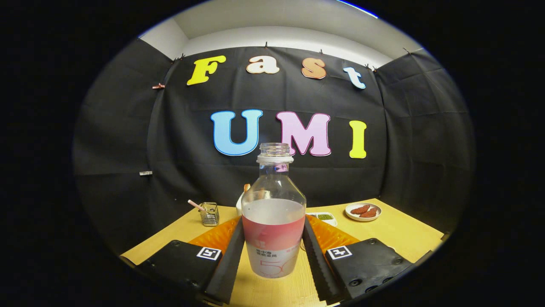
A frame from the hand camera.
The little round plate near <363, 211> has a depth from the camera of 562 mm.
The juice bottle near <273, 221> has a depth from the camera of 100 mm.
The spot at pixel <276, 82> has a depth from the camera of 772 mm.
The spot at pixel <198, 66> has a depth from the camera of 687 mm.
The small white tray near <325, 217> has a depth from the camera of 554 mm.
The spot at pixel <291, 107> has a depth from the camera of 788 mm.
